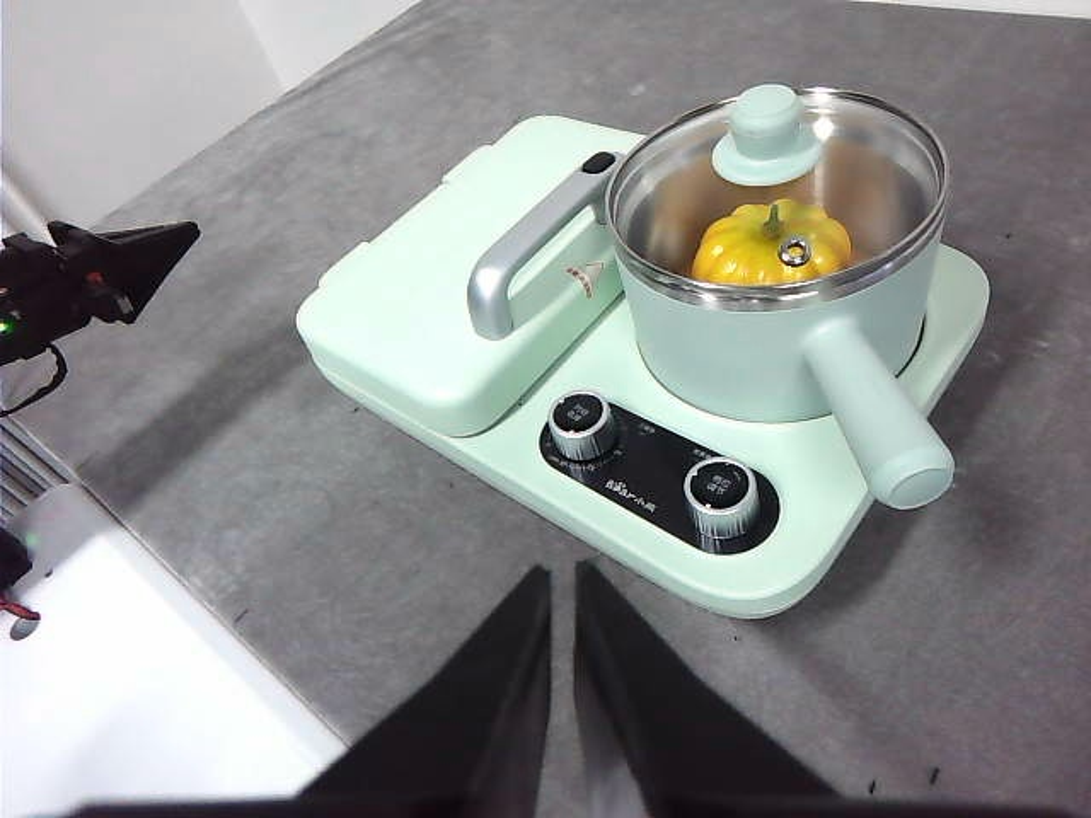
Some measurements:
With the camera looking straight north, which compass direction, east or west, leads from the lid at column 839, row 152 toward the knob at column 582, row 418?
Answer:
west
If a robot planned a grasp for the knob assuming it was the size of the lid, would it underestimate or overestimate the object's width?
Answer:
overestimate
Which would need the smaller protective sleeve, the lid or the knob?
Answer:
the knob
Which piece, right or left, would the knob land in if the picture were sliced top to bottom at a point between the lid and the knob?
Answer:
left
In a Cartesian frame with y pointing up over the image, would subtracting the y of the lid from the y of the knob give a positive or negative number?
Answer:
negative
